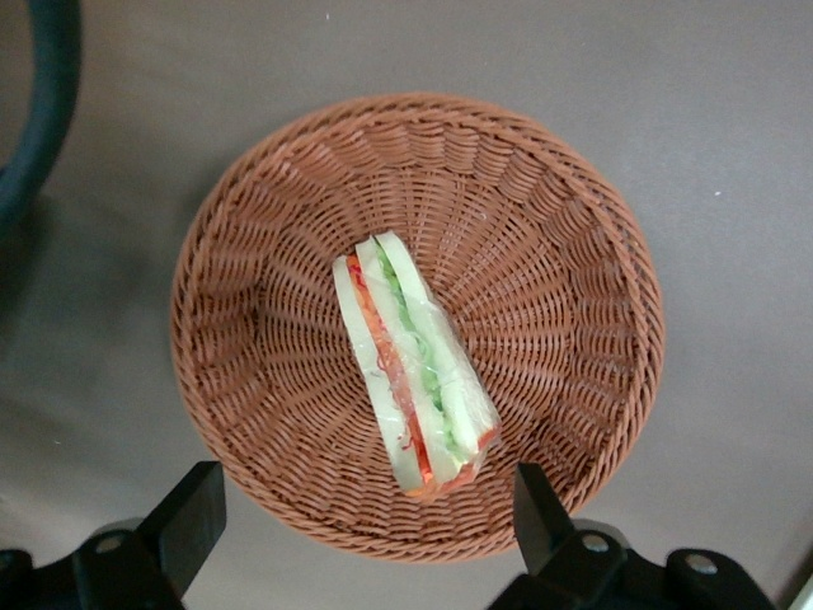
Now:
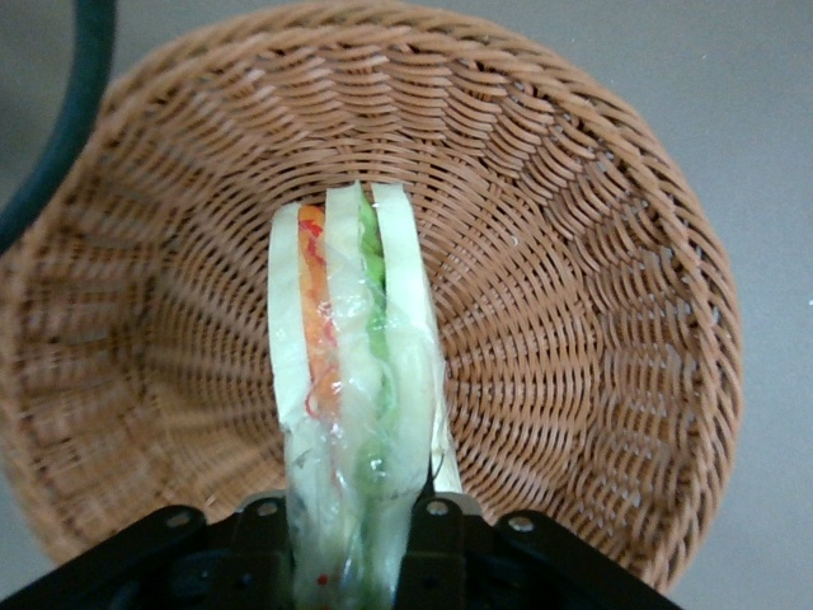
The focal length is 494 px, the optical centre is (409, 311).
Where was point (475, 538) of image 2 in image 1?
on the gripper
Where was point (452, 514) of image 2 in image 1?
on the gripper
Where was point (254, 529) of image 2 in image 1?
on the gripper
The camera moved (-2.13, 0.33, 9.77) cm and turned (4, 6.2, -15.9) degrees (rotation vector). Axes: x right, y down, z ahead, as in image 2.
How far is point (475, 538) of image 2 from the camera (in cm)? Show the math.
Match in image 1: it moves with the camera, so can't triangulate
Depth ~ 11.2 cm
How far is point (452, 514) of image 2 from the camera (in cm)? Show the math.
Match in image 1: it moves with the camera, so can't triangulate
Depth ~ 11.4 cm
